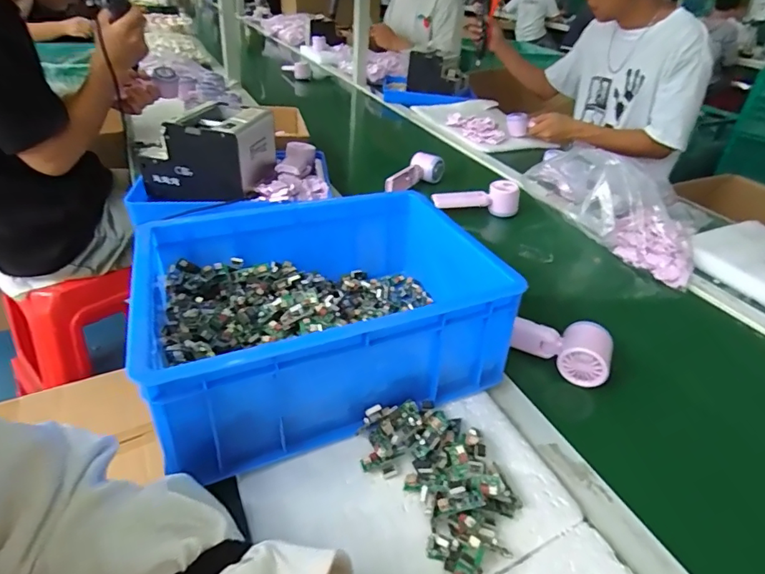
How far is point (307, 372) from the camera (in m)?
0.438
